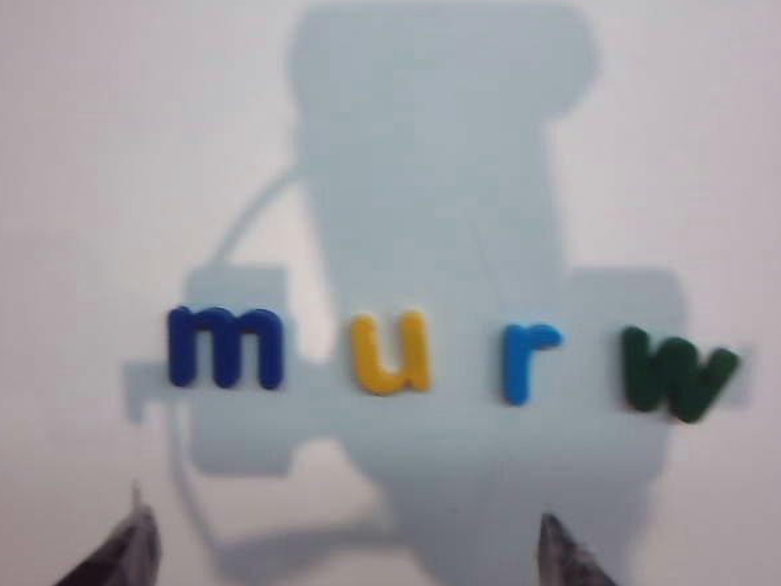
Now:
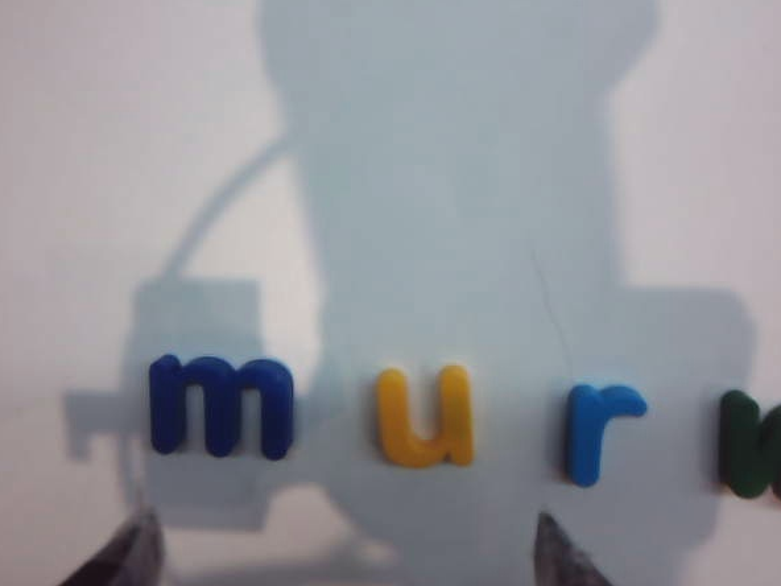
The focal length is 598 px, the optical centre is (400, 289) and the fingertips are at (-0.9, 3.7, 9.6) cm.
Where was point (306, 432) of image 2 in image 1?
[298, 369]
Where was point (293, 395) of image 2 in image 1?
[283, 336]
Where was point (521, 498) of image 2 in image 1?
[469, 416]
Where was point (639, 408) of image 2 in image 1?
[556, 339]
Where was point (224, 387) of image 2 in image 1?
[229, 329]
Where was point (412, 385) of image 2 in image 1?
[380, 328]
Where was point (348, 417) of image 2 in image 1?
[333, 359]
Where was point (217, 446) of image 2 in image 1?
[223, 380]
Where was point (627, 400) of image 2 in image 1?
[547, 333]
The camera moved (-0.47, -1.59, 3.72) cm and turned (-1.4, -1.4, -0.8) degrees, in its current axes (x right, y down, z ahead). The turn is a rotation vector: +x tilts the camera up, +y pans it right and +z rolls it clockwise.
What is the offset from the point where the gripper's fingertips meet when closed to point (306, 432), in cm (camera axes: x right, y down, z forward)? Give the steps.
In image 1: (298, 369)
Lens distortion: small
Corrected for the turn = (298, 369) rotated by (1.4, 1.4, 0.8) degrees = (312, 353)
Disparity in y = 353 − 432 = -79 px
Pixels from centre = 353 − 289 = 64 px
Depth = (focal length × move down − pixels from centre × move ahead) ÷ disparity = (598 × (-1.59) − 64 × 3.72) ÷ (-79) = (-950.82 − 238.08) ÷ (-79) = -1188.9 ÷ (-79) = 15.0 cm
Right of the camera = (x − centre x) × depth ÷ focal length = (306 − 400) × 15.0 ÷ 598 = -2.4 cm
Down from the camera = (y − centre y) × depth ÷ focal length = (432 − 289) × 15.0 ÷ 598 = 3.6 cm
From the fingertips = (right, down, depth) − fingertips = (-2.4, 3.6, 15.0) − (-0.9, 3.7, 9.6) = (-1.5, -0.1, 5.4) cm
Between the fingers? no
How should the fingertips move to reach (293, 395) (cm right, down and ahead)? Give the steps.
In image 1: (283, 336)
Lens distortion: small
Corrected for the turn = (283, 336) rotated by (1.4, 1.4, 0.8) degrees = (298, 320)
Disparity in y = 320 − 395 = -75 px
Pixels from centre = 320 − 289 = 31 px
Depth = (focal length × move down − pixels from centre × move ahead) ÷ disparity = (598 × (-1.59) − 31 × 3.72) ÷ (-75) = (-950.82 − 115.32) ÷ (-75) = -1066.14 ÷ (-75) = 14.2 cm
Right of the camera = (x − centre x) × depth ÷ focal length = (293 − 400) × 14.2 ÷ 598 = -2.5 cm
Down from the camera = (y − centre y) × depth ÷ focal length = (395 − 289) × 14.2 ÷ 598 = 2.5 cm
From the fingertips = (right, down, depth) − fingertips = (-2.5, 2.5, 14.2) − (-0.9, 3.7, 9.6) = (-1.6, -1.2, 4.6) cm
Between the fingers? no
